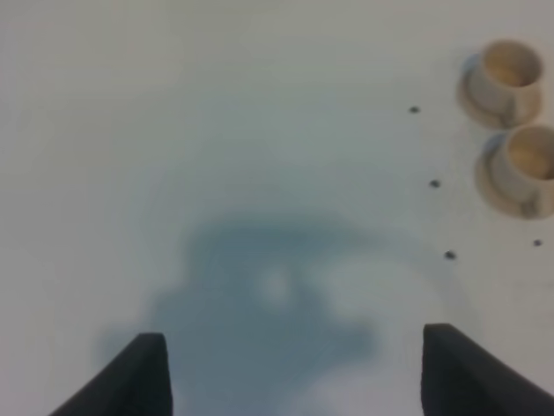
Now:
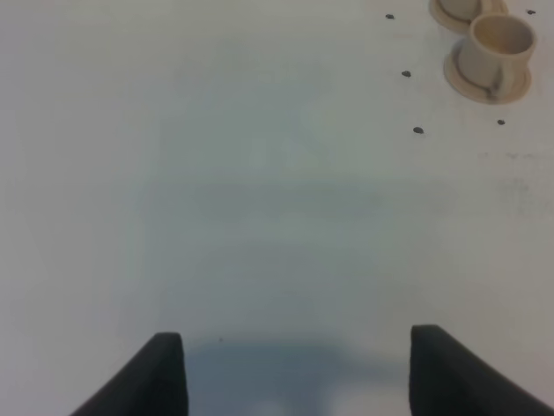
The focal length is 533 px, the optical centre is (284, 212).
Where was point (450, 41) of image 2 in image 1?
[481, 138]
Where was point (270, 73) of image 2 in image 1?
[290, 190]
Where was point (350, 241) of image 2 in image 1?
[381, 398]
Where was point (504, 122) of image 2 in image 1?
[540, 244]
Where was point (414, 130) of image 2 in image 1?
[445, 254]
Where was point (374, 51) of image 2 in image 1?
[399, 155]
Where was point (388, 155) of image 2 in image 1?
[418, 288]
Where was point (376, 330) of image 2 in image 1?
out of view
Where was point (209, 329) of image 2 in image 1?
out of view
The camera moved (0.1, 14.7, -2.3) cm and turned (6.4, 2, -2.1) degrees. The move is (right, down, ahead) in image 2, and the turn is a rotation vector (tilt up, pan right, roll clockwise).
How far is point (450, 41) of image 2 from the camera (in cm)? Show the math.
In image 1: (481, 138)
Lens distortion: small
Corrected for the turn = (481, 138) rotated by (-6.4, -2, 2.1) degrees = (460, 205)
Parallax in y = 205 − 41 = 164 px
Pixels from centre = 205 − 212 = -7 px
Depth = (focal length × move down − pixels from centre × move ahead) ÷ parallax = (533 × 14.7 − (-7) × (-2.3)) ÷ 164 = (7835.1 − 16.1) ÷ 164 = 7819 ÷ 164 = 47.7 cm
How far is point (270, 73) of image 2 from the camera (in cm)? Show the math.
In image 1: (290, 190)
Lens distortion: small
Corrected for the turn = (290, 190) rotated by (-6.4, -2, 2.1) degrees = (271, 249)
Parallax in y = 249 − 73 = 176 px
Pixels from centre = 249 − 212 = 37 px
Depth = (focal length × move down − pixels from centre × move ahead) ÷ parallax = (533 × 14.7 − 37 × (-2.3)) ÷ 176 = (7835.1 − (-85.1)) ÷ 176 = 7920.2 ÷ 176 = 45.0 cm
